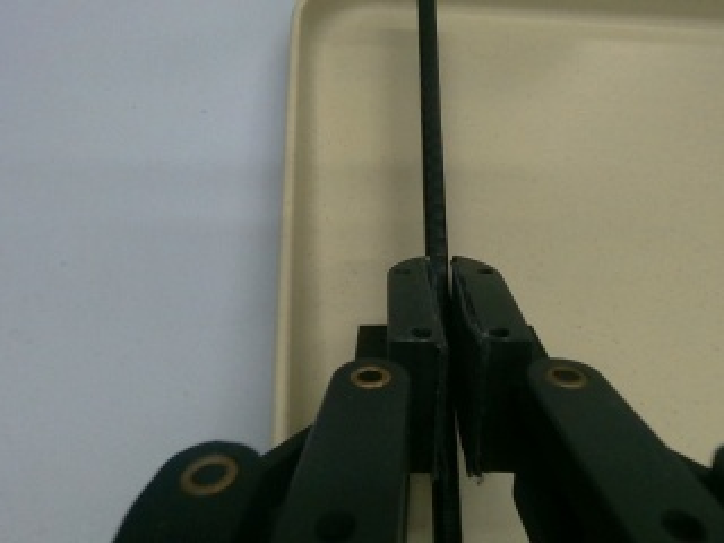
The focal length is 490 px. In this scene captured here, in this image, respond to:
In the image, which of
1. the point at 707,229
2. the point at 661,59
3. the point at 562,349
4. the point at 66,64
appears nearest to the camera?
the point at 562,349

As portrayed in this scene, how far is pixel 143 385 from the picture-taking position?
4.34 inches

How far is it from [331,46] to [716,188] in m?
0.136

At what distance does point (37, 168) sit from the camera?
0.139 metres

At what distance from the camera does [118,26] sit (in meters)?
0.173

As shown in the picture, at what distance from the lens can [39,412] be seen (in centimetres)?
10.6

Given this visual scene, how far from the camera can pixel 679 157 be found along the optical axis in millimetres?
157

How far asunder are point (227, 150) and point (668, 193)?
13.6 centimetres

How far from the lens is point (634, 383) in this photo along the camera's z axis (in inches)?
4.56

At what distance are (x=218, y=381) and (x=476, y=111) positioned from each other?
114 millimetres

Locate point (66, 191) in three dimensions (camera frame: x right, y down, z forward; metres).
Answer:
(-0.080, -0.022, 0.136)

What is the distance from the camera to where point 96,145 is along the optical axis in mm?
144

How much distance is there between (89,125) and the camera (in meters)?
0.148

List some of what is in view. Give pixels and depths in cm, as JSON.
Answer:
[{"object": "thin black chopstick", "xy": [431, 136], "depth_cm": 13.3}, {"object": "beige tray", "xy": [609, 170], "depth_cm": 15.0}]

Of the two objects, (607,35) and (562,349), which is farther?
(607,35)

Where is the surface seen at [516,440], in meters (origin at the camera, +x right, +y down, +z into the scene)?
(0.024, 0.026, 0.075)

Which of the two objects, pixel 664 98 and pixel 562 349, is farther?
pixel 664 98

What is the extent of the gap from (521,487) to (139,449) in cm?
7.7
